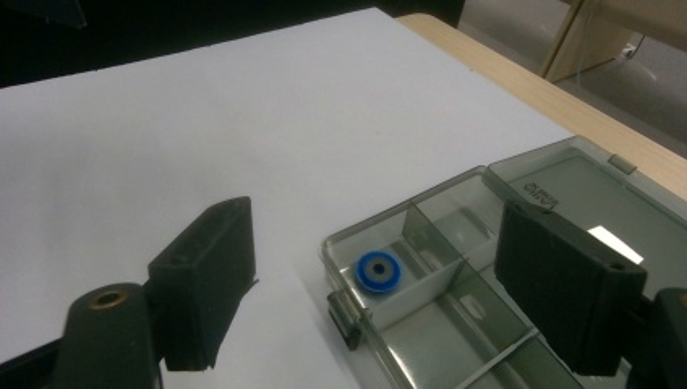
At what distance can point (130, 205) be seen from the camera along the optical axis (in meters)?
0.268

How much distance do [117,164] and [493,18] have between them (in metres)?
2.312

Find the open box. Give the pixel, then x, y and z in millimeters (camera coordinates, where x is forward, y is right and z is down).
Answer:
(454, 341), at (205, 65, 86)

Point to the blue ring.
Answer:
[378,271]

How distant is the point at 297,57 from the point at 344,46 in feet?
0.211

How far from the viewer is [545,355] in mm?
170

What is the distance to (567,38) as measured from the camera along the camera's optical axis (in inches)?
54.02

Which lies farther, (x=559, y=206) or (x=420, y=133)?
(x=420, y=133)

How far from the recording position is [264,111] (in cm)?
34.9

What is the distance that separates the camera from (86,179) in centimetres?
28.4

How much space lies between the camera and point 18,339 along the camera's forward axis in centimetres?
20.0

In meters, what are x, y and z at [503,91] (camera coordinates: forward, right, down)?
(0.383, 0.175, -0.112)

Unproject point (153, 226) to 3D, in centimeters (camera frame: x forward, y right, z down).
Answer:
(25.5, -13.8, 2.3)

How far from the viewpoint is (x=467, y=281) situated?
198mm

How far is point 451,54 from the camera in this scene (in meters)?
0.472

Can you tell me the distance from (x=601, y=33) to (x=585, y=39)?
0.101 meters

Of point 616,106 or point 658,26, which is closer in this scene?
point 658,26

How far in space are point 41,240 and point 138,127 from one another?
12.8cm
